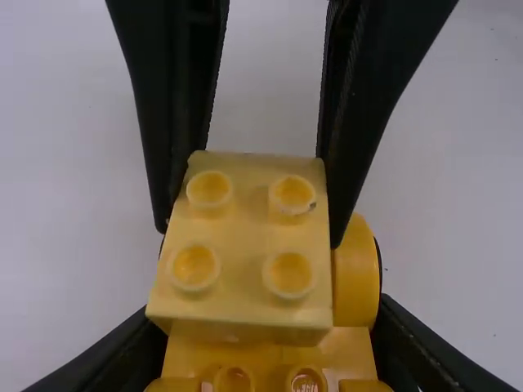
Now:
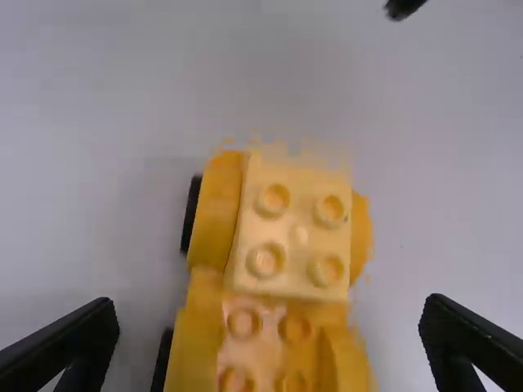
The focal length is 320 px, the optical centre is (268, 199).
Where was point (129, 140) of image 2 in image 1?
[70, 213]
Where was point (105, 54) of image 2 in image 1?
[58, 144]
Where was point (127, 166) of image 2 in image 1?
[64, 238]
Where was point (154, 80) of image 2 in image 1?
[100, 156]
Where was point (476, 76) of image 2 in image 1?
[448, 85]
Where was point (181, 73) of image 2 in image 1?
[128, 145]
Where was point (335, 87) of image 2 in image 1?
[288, 126]
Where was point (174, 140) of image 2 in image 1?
[115, 205]
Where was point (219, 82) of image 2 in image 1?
hidden
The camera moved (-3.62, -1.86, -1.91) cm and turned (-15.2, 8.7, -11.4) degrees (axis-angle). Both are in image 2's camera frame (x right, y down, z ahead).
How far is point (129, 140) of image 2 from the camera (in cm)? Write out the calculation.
Match in image 1: (70, 213)
Lens distortion: small
Corrected for the turn = (70, 213) rotated by (15.2, -8.7, 11.4) degrees = (-5, 72)
Shift in x = -5 - 129 = -134 px
Pixels from centre = -5 - 268 = -273 px
Depth = (focal length * move right - pixels from centre * move ahead) / shift = (320 * (-3.62) - (-273) * (-1.91)) / (-134) = (-1158.4 - 521.43) / (-134) = -1679.83 / (-134) = 12.5 cm
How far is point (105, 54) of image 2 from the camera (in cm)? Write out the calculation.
Match in image 1: (58, 144)
Lens distortion: small
Corrected for the turn = (58, 144) rotated by (15.2, -8.7, 11.4) degrees = (-22, -22)
Shift in x = -22 - 105 = -127 px
Pixels from centre = -22 - 268 = -290 px
Depth = (focal length * move right - pixels from centre * move ahead) / shift = (320 * (-3.62) - (-290) * (-1.91)) / (-127) = (-1158.4 - 553.9) / (-127) = -1712.3 / (-127) = 13.5 cm
